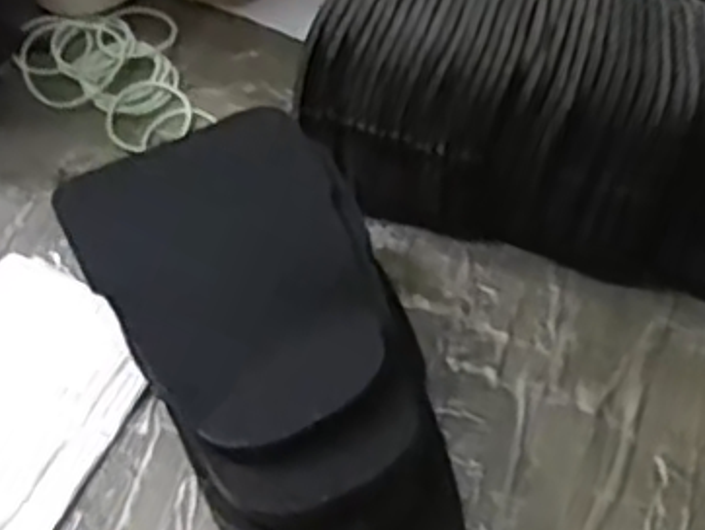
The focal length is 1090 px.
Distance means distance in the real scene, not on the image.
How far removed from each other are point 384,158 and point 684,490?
18.4cm

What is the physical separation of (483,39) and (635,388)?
0.517 feet

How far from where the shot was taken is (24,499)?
0.439 metres

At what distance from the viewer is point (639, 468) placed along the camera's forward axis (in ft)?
1.429

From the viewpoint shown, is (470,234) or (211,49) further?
(211,49)

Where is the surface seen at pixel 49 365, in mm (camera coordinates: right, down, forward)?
(-129, 42, 467)

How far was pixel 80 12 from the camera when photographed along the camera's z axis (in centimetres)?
58.6

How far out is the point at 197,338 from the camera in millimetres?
397

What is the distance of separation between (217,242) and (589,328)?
0.546ft

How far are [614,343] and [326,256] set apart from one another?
139 millimetres

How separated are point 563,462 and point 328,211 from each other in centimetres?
13.9

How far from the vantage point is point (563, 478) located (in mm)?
436

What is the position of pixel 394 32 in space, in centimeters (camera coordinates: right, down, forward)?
(1.6, -9.1, 42.2)

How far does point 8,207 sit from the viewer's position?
518mm

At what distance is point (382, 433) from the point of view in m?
0.371

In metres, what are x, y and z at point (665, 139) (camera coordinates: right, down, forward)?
(0.117, -0.047, 0.405)

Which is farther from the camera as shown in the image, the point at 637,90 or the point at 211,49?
the point at 211,49

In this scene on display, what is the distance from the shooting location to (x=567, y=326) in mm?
471

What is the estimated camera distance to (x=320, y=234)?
41.4cm

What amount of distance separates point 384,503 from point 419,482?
0.061 feet

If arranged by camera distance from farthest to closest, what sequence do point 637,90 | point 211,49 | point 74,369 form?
1. point 211,49
2. point 74,369
3. point 637,90

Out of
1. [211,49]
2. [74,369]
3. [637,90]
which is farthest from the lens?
[211,49]
